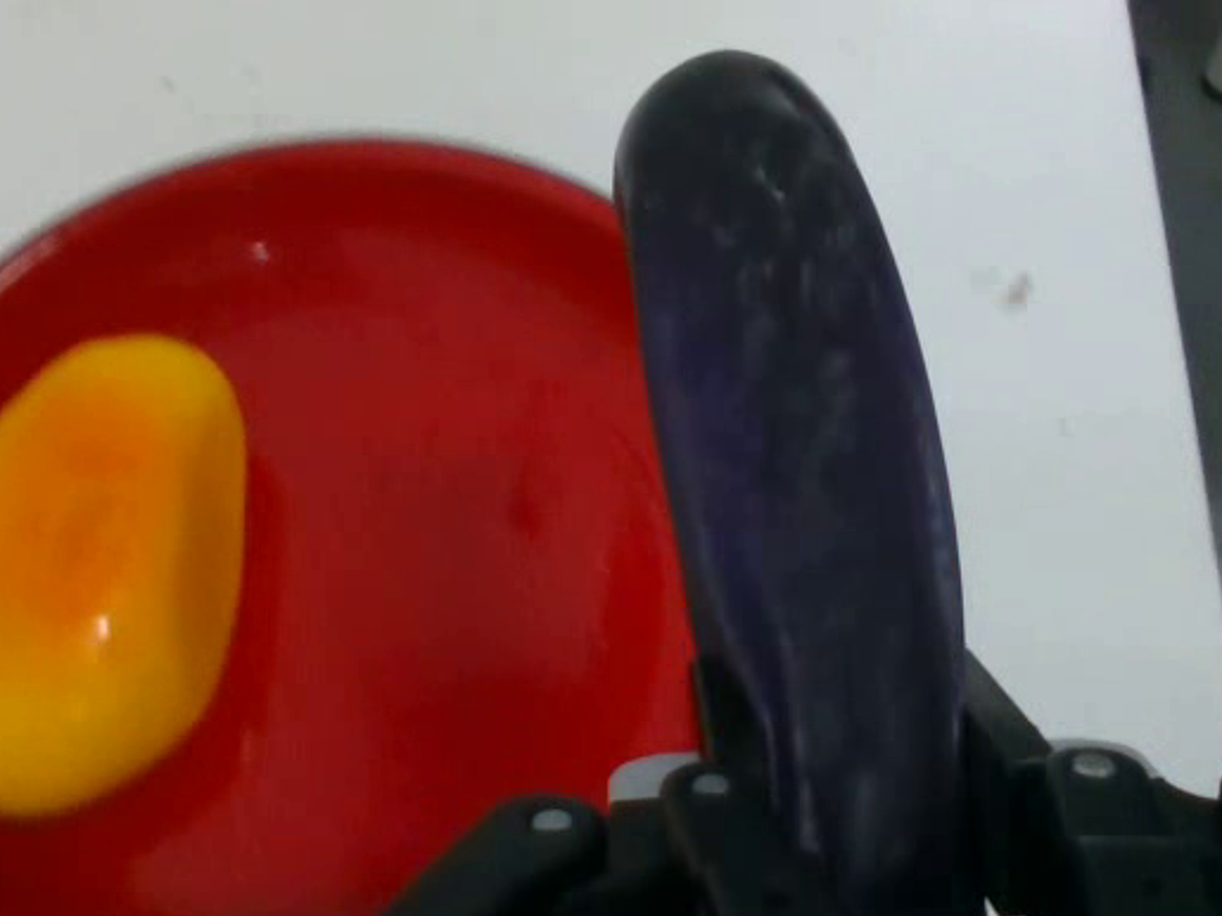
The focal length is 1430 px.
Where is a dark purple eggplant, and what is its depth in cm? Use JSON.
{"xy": [803, 475], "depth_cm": 17.7}
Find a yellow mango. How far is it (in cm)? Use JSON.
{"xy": [88, 573], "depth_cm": 32.6}
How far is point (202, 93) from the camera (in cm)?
44.1
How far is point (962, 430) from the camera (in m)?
0.396
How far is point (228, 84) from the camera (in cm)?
44.3
